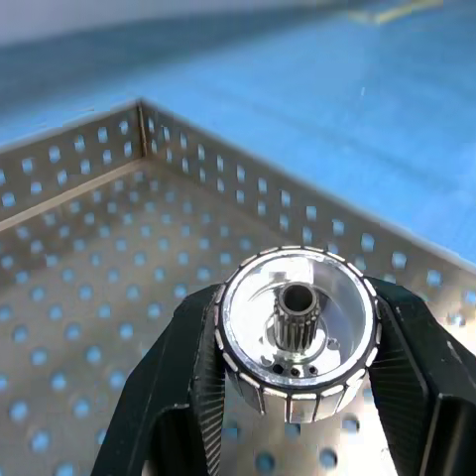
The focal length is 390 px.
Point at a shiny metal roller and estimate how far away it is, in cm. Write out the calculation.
Position in the image: (295, 347)
Edge pixels: (297, 247), (297, 421)
Apparent size = 421 - 247 = 174 px
True size ≈ 4.0 cm
Distance = focal length · true size / apparent size = 390 · 4.0 / 174 = 9.0 cm
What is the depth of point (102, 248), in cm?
20.5
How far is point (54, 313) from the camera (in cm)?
17.6
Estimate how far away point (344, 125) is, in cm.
32.0
